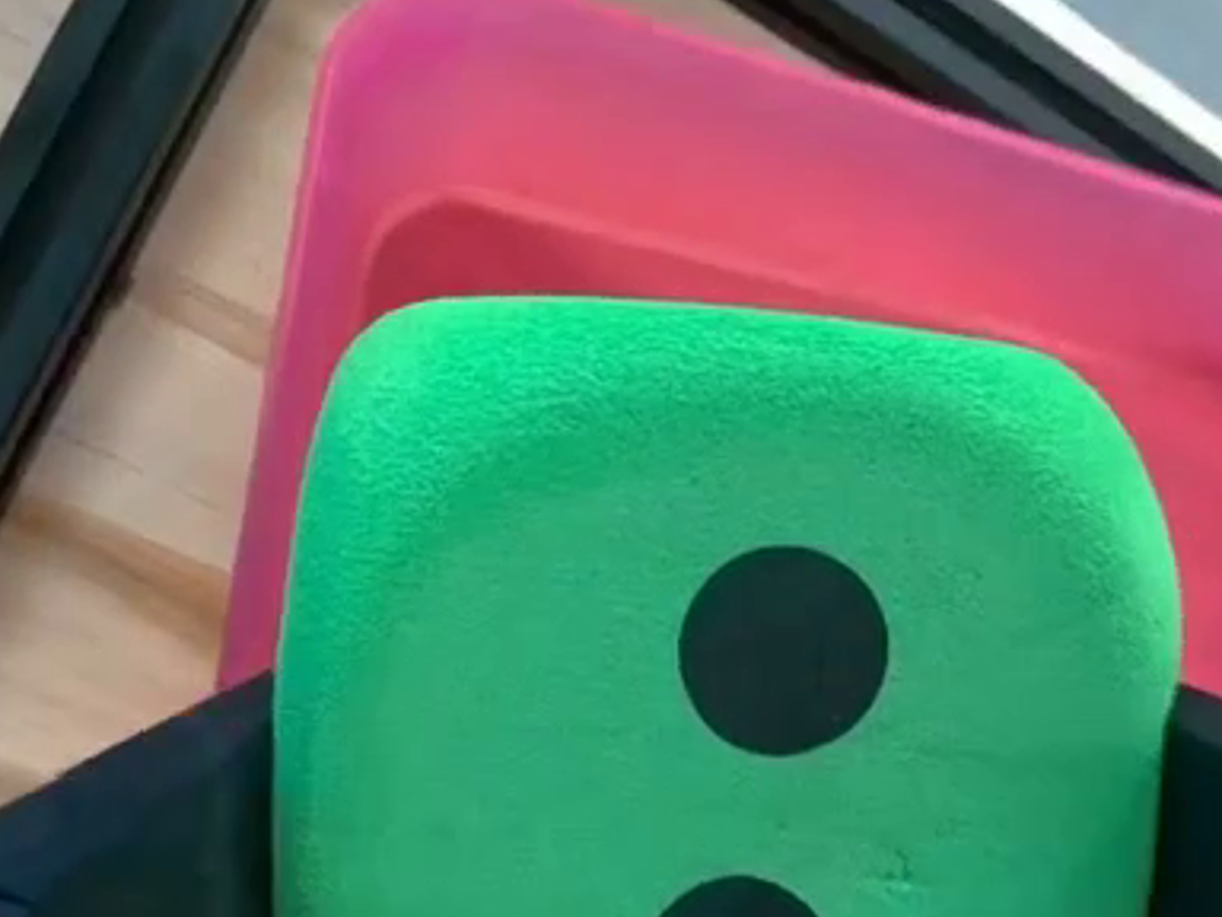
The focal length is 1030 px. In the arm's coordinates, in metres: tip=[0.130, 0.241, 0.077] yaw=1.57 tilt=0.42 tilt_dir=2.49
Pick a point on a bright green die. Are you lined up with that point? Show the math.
Bright green die: at (730, 724)
Going straight down, the gripper lands at: (705, 689)
Gap right in the picture ≈ -0.007 m, after correcting for the viewing angle (in raw pixels, the point is right of the landing spot)
Gap up in the picture ≈ 0.002 m
Picture right, in the arm's axes = (cos(yaw), sin(yaw)) = (cos(1.57), sin(1.57)) = (0.001, 1.000)
Picture up, in the arm's axes = (-sin(yaw), cos(yaw)) = (-1.000, 0.001)
Move = gap right · picture right + gap up · picture up = -0.007 · (0.001, 1.000) + 0.002 · (-1.000, 0.001) = (-0.002, -0.007) m
Goal = tip + move = (0.130, 0.241) + (-0.002, -0.007) = (0.128, 0.234) m
Length of the move = √((-0.002)² + (-0.007)²) = 0.007 m
Lined up (within 0.02 m)? 0.007 < 0.02, so yes
